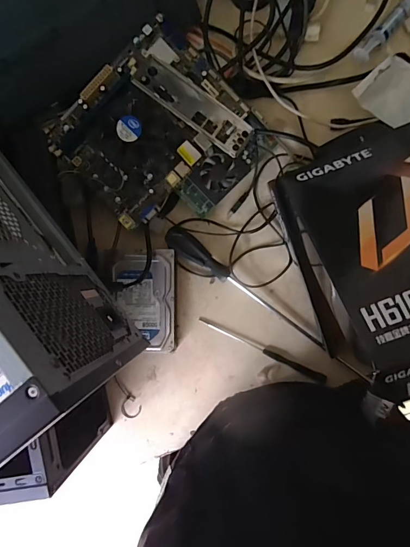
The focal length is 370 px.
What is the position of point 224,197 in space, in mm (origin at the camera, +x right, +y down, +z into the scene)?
(28, -105, 517)

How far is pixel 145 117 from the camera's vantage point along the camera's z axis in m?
0.436

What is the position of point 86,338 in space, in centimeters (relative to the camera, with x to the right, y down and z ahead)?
(-8.5, 4.7, 26.8)

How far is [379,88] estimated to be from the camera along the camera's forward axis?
46.7 cm

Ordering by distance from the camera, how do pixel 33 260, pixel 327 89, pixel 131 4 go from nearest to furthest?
pixel 33 260
pixel 131 4
pixel 327 89

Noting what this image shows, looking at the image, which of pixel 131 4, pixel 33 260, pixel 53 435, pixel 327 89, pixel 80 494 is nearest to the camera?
pixel 33 260

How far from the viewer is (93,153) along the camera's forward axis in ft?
1.587

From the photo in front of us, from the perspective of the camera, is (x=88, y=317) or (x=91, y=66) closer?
(x=88, y=317)

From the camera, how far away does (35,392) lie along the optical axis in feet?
0.634

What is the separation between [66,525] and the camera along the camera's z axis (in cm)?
177.0

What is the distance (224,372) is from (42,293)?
0.333 m

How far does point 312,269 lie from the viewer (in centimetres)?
42.9

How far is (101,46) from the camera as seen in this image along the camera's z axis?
0.473m

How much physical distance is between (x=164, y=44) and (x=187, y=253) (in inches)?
10.22

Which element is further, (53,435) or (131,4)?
(131,4)

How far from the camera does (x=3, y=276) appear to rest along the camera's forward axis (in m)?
0.231

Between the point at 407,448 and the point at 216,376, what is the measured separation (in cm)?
24.8

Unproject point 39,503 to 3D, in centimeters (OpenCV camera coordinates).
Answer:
(-77.3, 107.9, 174.6)

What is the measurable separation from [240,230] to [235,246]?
23 mm

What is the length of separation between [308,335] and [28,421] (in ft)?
1.297

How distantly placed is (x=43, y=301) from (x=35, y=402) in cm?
7.9

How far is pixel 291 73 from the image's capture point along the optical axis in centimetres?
48.2

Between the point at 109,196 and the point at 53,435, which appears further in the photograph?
the point at 109,196
